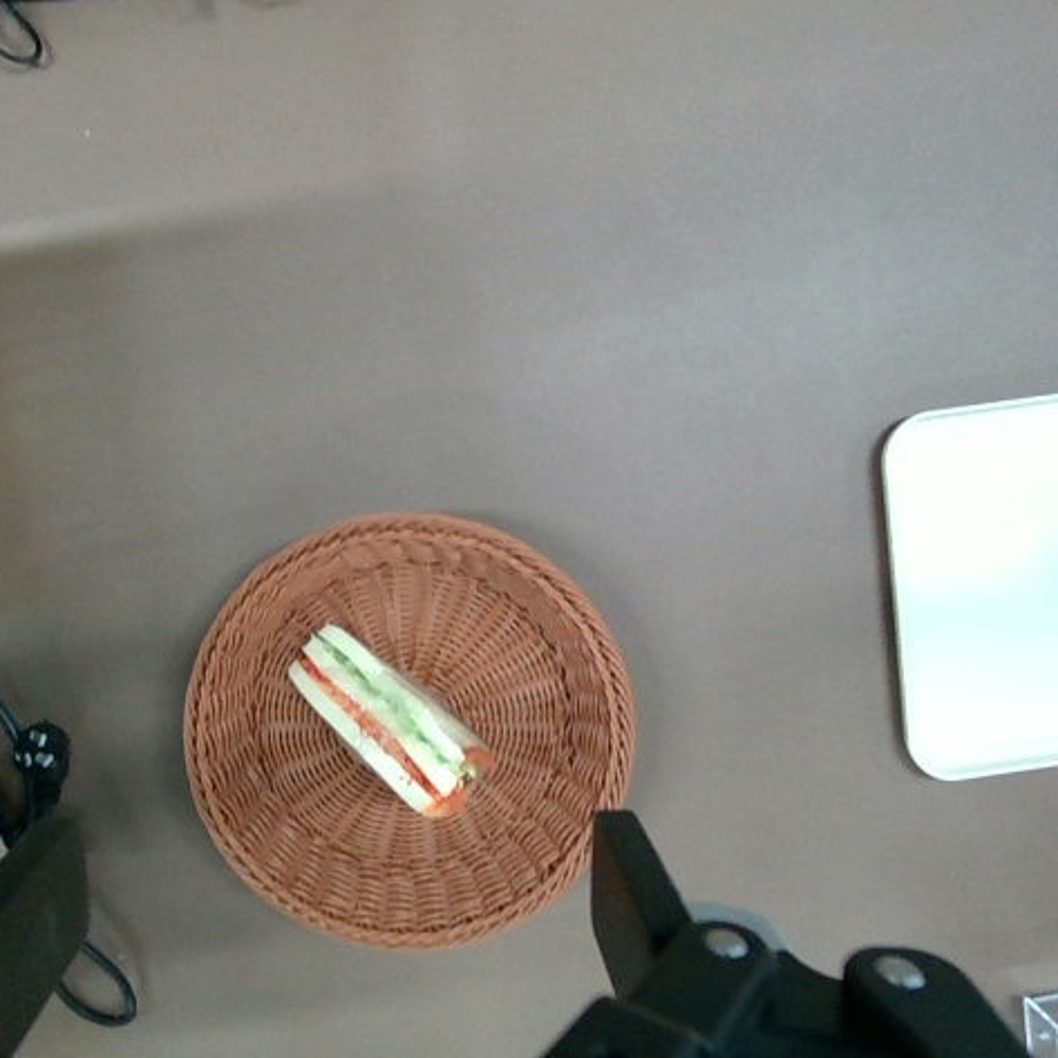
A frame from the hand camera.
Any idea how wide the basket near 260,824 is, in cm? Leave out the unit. 29.4
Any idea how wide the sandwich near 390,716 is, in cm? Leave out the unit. 5.4
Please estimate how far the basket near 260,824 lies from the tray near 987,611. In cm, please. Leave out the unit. 53.4
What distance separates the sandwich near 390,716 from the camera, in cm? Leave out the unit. 52.5
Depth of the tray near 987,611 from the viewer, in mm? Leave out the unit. 616
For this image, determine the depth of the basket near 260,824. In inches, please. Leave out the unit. 23.3
